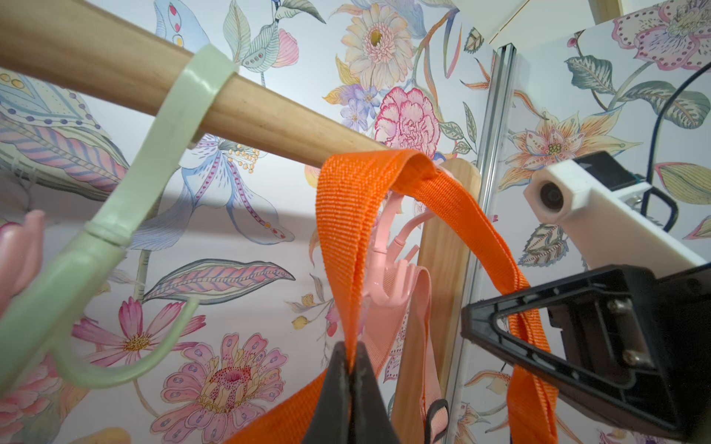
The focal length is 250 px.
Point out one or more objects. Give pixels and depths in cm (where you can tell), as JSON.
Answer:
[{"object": "rod", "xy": [115, 69], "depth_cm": 8.5}, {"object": "pink hook", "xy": [388, 269]}]

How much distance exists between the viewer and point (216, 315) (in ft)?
0.976

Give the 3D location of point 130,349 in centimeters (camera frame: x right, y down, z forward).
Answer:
(-22.4, 12.6, 25.2)

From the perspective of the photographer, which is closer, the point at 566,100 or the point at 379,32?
the point at 379,32

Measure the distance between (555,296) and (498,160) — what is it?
0.536 meters

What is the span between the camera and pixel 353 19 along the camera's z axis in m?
0.362

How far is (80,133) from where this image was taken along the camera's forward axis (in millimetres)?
211

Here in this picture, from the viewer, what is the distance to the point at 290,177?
0.332m

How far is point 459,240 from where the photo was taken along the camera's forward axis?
234mm

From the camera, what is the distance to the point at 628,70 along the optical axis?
43.3 centimetres

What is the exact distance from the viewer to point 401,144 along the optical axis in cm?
44.6

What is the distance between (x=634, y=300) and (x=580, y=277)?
0.019 metres

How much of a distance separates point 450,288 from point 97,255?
0.238m

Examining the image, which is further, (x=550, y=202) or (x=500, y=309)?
(x=550, y=202)

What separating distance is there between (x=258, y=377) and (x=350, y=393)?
333 millimetres

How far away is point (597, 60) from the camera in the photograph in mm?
467

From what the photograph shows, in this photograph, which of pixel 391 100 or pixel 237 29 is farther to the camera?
pixel 391 100

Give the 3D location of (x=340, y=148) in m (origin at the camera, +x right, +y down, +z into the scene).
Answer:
(-0.007, -0.037, 0.146)
